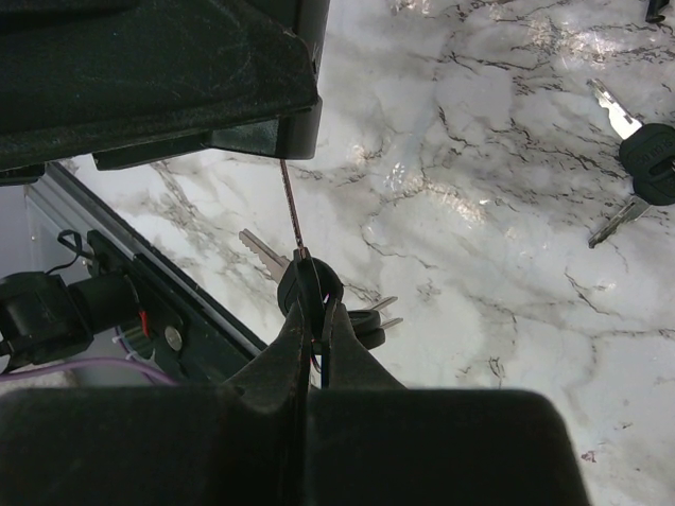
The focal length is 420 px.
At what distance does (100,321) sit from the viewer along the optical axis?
44.9cm

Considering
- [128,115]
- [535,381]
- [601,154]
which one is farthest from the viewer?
[535,381]

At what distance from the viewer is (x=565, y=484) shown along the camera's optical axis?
0.096ft

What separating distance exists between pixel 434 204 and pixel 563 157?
73 millimetres

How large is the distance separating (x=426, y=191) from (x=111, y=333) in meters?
0.511

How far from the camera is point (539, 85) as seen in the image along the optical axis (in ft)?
0.659

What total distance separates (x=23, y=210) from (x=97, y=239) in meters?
0.230

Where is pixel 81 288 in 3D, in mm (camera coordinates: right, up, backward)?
(-275, -38, -445)

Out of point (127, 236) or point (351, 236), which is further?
point (127, 236)

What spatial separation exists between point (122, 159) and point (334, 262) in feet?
0.605

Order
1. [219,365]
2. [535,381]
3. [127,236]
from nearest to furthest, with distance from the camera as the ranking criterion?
[535,381] → [219,365] → [127,236]

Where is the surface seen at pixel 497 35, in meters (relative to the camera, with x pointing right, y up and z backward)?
(0.080, 0.108, -0.206)

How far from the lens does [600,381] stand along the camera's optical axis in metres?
0.221

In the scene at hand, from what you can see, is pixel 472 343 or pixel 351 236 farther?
pixel 351 236

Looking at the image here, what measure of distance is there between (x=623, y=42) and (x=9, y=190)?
29.35 inches

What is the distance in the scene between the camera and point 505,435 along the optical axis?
0.031 metres

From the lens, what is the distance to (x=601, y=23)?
7.13 inches

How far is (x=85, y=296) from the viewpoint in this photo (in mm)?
441

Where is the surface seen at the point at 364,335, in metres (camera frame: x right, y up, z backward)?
(0.010, -0.030, -0.152)

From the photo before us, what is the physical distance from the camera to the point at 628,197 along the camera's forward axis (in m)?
0.192

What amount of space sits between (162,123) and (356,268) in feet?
0.742

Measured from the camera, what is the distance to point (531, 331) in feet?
0.773

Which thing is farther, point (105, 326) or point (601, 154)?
point (105, 326)
